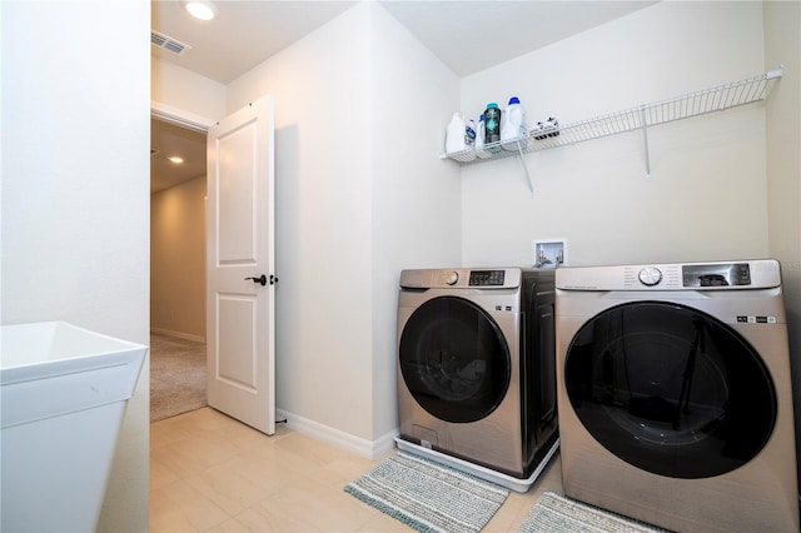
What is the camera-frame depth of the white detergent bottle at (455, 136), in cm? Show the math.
Opposite edges: (454, 112), (456, 153)
Physical span across the view ~ 24.7 cm
Span in pixels = sqrt((456 - 454)**2 + (153 - 112)**2) = 41 px
Focal length ~ 370 px
Distance = focal length * physical span / span in pixels = 370 * 24.7 / 41 = 222.9 cm
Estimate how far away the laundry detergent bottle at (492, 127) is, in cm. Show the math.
Opposite edges: (492, 102), (492, 144)
Physical span across the view ~ 24.3 cm
Span in pixels = 144 - 102 = 42 px
Distance = focal length * physical span / span in pixels = 370 * 24.3 / 42 = 214.1 cm
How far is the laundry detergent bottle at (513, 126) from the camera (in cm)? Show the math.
Opposite edges: (512, 96), (514, 151)
Physical span across the view ~ 31.1 cm
Span in pixels = sqrt((514 - 512)**2 + (151 - 96)**2) = 55 px
Distance = focal length * physical span / span in pixels = 370 * 31.1 / 55 = 209.2 cm
